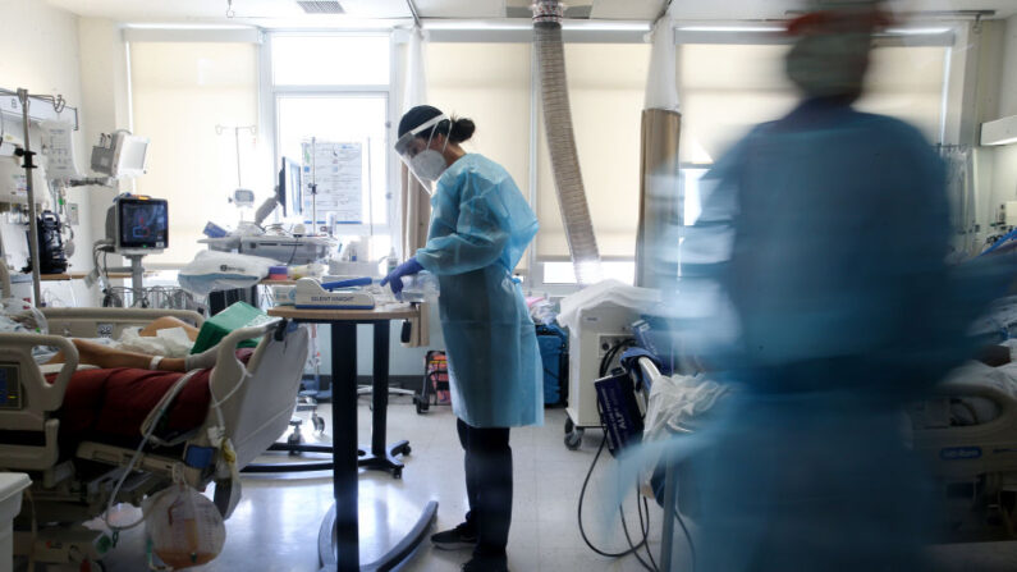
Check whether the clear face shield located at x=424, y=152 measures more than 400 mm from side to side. no
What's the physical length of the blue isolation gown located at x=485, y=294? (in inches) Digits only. 41.1
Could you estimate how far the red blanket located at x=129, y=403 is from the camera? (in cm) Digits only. 220.6
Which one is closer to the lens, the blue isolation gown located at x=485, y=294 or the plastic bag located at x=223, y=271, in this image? blue isolation gown
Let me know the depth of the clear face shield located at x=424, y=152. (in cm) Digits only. 276.2
